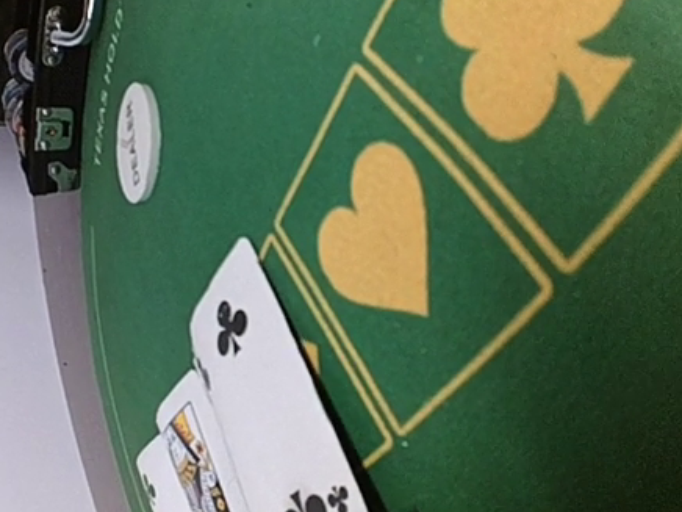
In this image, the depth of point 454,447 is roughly 3.2 inches.
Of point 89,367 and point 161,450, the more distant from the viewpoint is point 89,367.
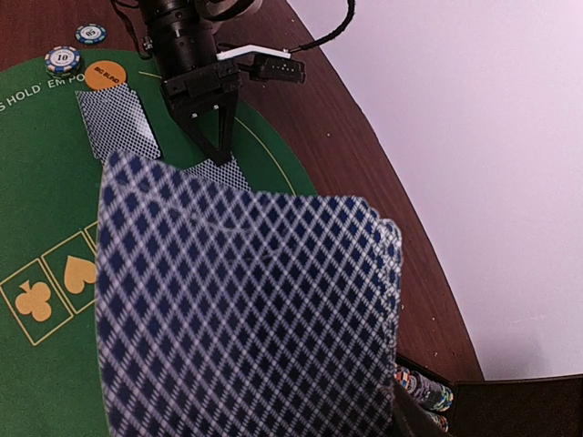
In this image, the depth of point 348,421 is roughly 2.3 inches.
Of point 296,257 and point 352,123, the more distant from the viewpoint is point 352,123.
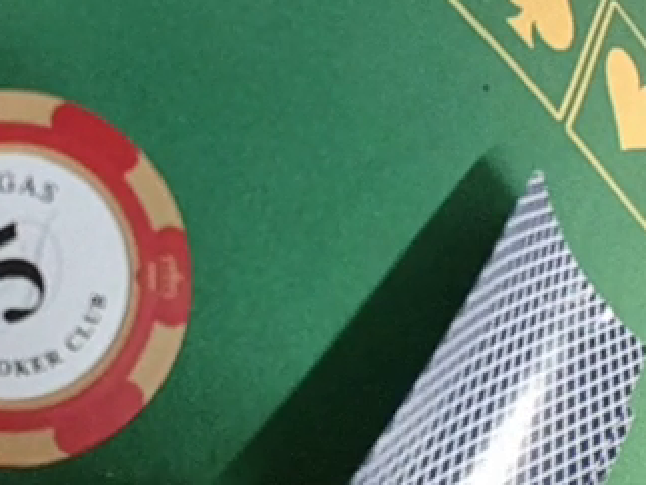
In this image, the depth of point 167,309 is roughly 2.9 inches.
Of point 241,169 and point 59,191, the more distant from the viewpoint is point 241,169.
